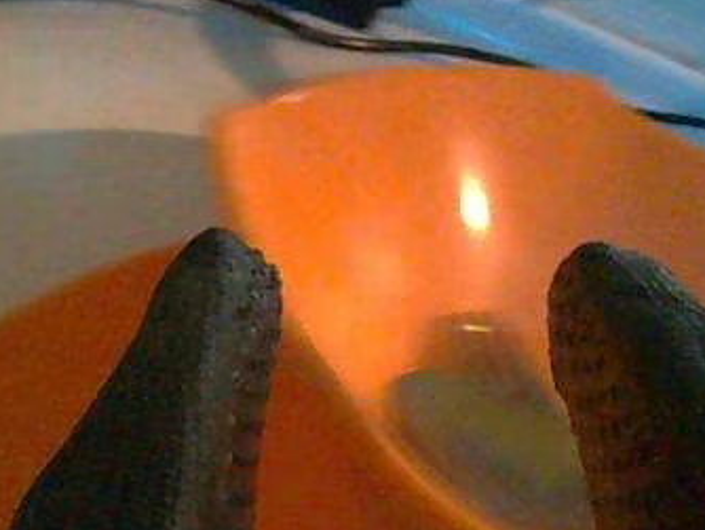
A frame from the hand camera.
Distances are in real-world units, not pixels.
### What's the length of the vector from the spot at (15,53) to the spot at (701,125)?
35.3 cm.

### The spot at (237,3) or the spot at (15,53): which one is farther away from the camera?
The spot at (237,3).

### please estimate depth for the spot at (644,514)
7.4 cm.

